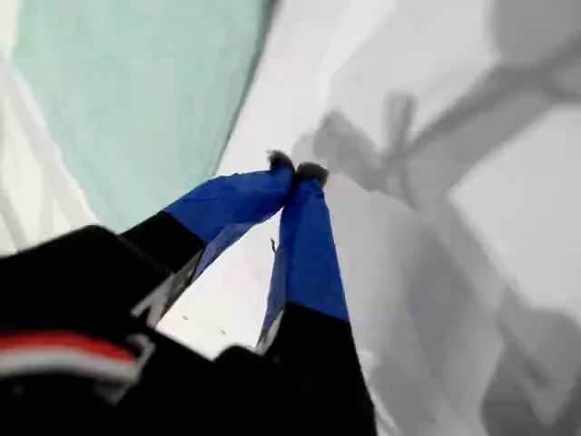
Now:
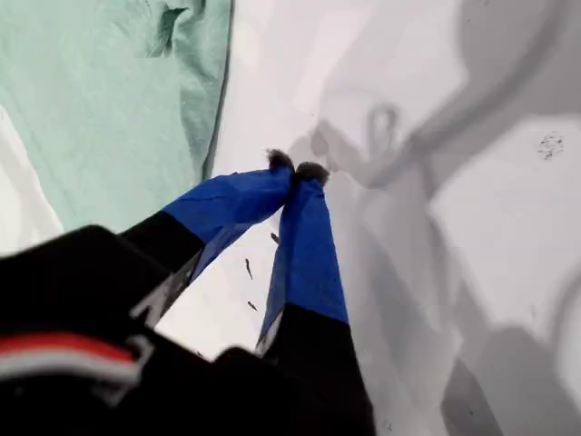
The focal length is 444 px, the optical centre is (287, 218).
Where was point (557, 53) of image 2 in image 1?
out of view
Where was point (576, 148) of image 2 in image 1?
out of view
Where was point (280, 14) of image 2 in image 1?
out of view
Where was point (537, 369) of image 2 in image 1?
out of view
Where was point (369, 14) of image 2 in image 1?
out of view
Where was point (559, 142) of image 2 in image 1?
out of view
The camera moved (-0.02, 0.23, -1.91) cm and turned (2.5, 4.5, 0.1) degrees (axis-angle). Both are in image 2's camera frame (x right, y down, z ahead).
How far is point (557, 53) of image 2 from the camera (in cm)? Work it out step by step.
Match in image 1: out of view, so can't triangulate
Estimated depth ≈ 12.1 cm
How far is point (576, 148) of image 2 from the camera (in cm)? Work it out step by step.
Match in image 1: out of view, so can't triangulate
Estimated depth ≈ 12.7 cm
